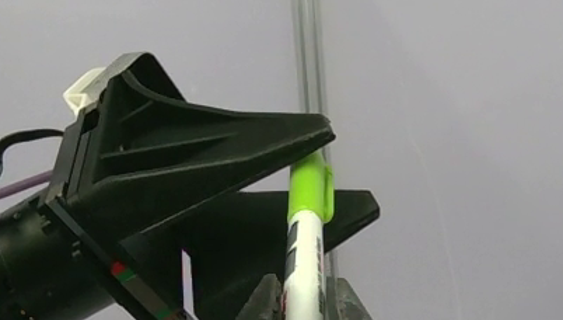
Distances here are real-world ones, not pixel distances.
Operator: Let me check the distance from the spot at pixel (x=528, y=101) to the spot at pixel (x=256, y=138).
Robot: About 61.3 cm, straight-line.
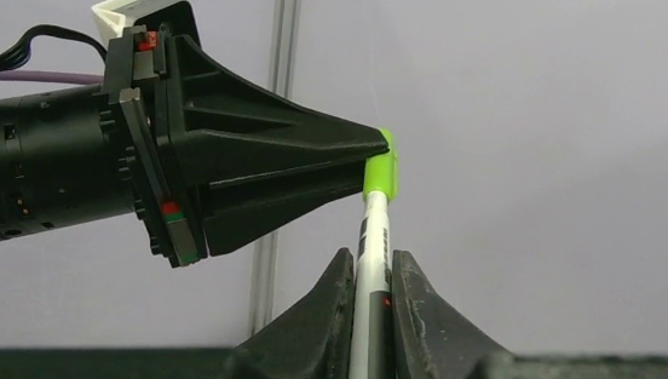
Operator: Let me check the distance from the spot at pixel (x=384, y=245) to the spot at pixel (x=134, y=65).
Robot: About 14.6 cm, straight-line.
